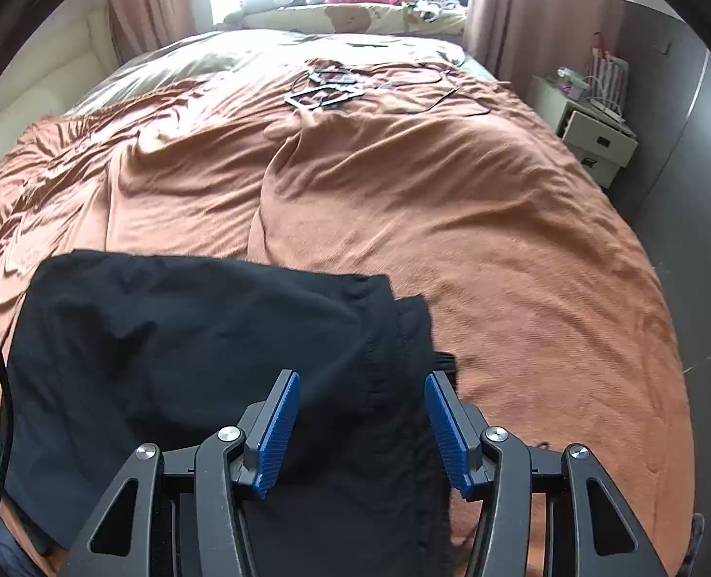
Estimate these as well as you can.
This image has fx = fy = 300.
Input: How far is the orange blanket at pixel [486, 247] from where the picture was taken (centimeters)? A rough figure will do. Return JSON.
Output: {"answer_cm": 27}
Input: How far is the white nightstand at pixel [595, 141] from where the picture was taken (centimeters)? A rough figure will do. Return JSON.
Output: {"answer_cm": 81}
Input: How far is pixel [178, 291] from where the picture was taken (centimeters)? A rough figure will do. Return JSON.
Output: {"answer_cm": 21}
Input: How far is pixel [406, 484] from where the picture was taken (centimeters)? A rough figure will do. Return JSON.
Output: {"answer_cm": 13}
Input: How far is pixel [301, 220] from where the picture was taken (centimeters)? A rough figure will do. Return JSON.
Output: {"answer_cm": 29}
Input: How far is pixel [501, 291] from where the picture was taken (centimeters)? A rough figure will do. Return JSON.
Output: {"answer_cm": 24}
